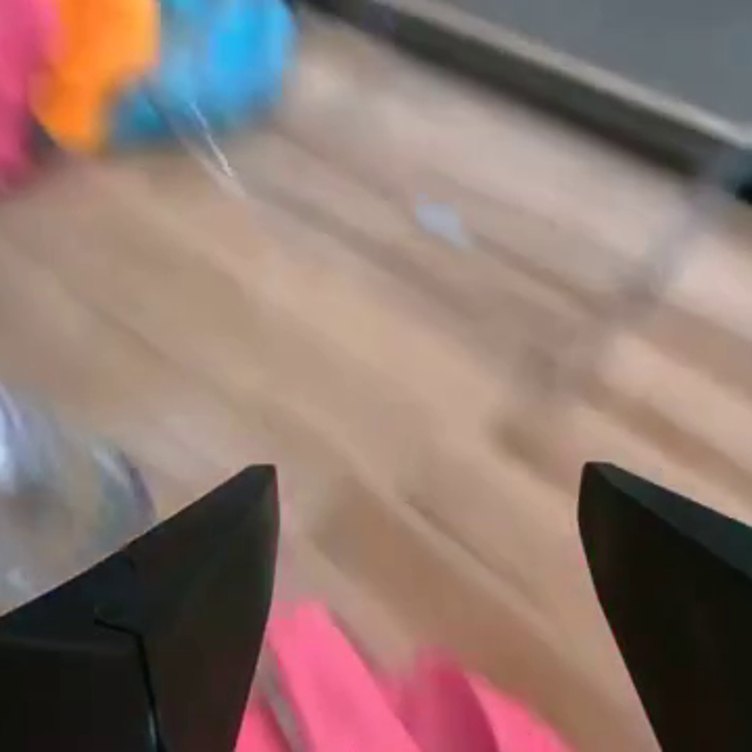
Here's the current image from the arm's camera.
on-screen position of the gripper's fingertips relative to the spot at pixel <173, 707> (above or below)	above
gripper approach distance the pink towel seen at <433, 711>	0.121 m
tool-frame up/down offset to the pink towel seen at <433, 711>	0.175 m down
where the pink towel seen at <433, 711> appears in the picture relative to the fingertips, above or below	below
